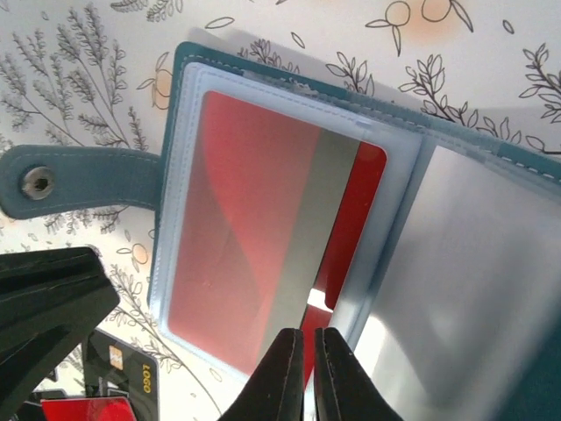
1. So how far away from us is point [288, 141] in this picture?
about 9.9 centimeters
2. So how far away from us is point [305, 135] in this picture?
about 9.6 centimeters
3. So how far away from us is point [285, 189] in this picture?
about 10.2 centimeters
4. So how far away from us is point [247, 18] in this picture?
about 11.2 centimeters
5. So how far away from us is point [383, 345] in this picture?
about 10.7 centimeters
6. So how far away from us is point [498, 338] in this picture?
about 9.2 centimeters
